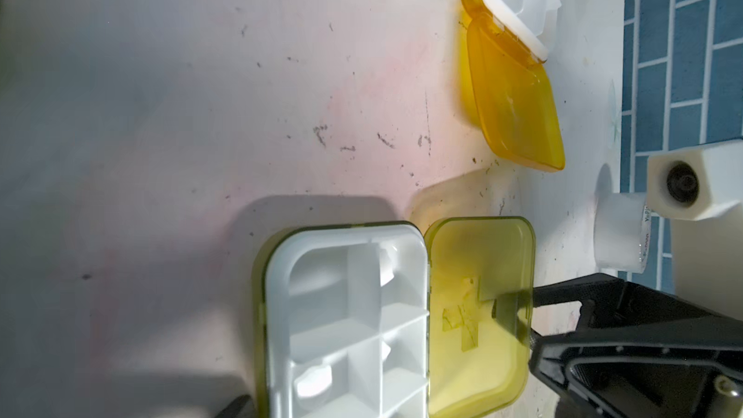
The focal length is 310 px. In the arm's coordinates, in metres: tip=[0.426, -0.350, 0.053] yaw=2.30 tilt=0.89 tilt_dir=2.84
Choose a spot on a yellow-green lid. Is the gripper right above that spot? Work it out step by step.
Yellow-green lid: pixel (466, 323)
Going straight down, the gripper lands at: (374, 380)
Error right in the image ≈ 0.057 m
Error up in the image ≈ 0.002 m
Image right, in the arm's axes = (cos(yaw), sin(yaw)) = (cos(2.30), sin(2.30)) = (-0.666, 0.746)
Image up, in the arm's axes = (-sin(yaw), cos(yaw)) = (-0.746, -0.666)
Move = error right × image right + error up × image up = 0.057 × (-0.666, 0.746) + 0.002 × (-0.746, -0.666) = (-0.039, 0.041) m
Goal = tip + move = (0.426, -0.350) + (-0.039, 0.041) = (0.387, -0.309) m
Distance to move = √((-0.039)² + 0.041²) = 0.057 m
Lined up (within 0.02 m)? 0.057 ≥ 0.02, so no
